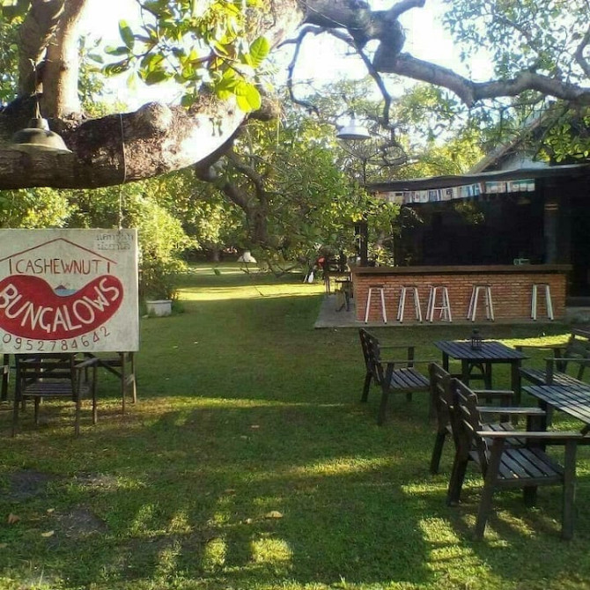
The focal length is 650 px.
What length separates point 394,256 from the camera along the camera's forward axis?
65.0 feet

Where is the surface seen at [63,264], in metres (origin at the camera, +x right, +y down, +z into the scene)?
(-2.26, -0.30, 6.33)

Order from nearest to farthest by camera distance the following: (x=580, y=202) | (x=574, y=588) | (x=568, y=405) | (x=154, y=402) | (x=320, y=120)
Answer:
(x=574, y=588) < (x=568, y=405) < (x=154, y=402) < (x=320, y=120) < (x=580, y=202)

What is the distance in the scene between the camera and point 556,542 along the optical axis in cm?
378

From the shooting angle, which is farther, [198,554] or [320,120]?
[320,120]

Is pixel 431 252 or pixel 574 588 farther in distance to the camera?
pixel 431 252

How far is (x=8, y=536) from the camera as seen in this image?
3986 millimetres

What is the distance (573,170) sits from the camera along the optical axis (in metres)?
14.2

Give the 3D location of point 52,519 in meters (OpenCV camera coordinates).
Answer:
(-1.60, 1.48, 4.25)

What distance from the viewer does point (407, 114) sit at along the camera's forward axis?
20625mm

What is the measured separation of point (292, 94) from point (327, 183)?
9.80ft

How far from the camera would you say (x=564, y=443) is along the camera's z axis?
387 centimetres

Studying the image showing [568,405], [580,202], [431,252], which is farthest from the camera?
[431,252]

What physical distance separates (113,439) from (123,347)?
34.9 inches

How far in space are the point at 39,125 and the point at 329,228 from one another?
5067 mm

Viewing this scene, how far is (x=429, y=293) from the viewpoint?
45.0 feet

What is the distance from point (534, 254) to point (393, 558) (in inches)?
634

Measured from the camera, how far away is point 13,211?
8148 millimetres

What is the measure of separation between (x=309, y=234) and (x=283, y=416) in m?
2.31

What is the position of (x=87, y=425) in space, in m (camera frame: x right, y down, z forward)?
(-2.11, 1.33, 6.58)

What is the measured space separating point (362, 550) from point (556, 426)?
321 cm

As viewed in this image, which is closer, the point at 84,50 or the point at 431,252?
the point at 84,50

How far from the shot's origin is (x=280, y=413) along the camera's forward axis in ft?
22.7
